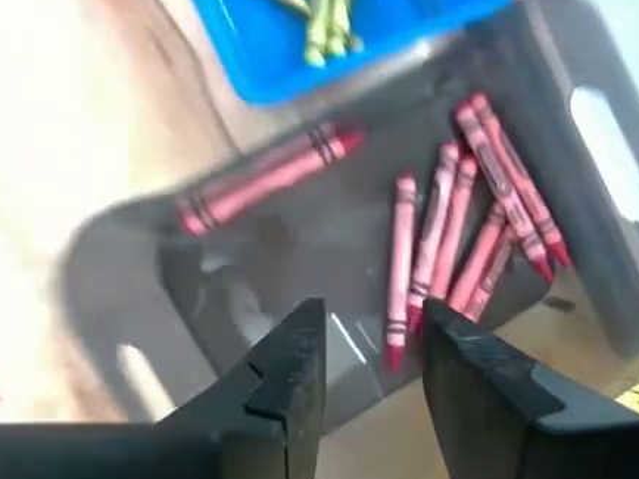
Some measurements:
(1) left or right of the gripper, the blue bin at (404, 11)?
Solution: The side of the gripper that the blue bin is on is the right.
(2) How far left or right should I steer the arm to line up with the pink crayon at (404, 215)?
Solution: In the left-right direction, the pink crayon at (404, 215) is displaced from the claw by 2.1 cm right.
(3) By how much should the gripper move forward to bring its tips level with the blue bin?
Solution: The approach-axis offset between the TCP and the blue bin is 15.7 cm.
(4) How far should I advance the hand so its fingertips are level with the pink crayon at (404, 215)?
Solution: The axial distance from the jaws to the pink crayon at (404, 215) is 12.2 cm.
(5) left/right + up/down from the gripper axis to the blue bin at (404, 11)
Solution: The in-plane displacement from the gripper axis to the blue bin at (404, 11) amounts to 2.1 cm right and 8.0 cm up.
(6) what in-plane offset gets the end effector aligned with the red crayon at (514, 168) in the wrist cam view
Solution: To face the red crayon at (514, 168) head-on, the hand should translate 7.3 cm right and 0.9 cm up.
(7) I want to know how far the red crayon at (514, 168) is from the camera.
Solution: The z-distance from the camera to the red crayon at (514, 168) is 22.7 cm.
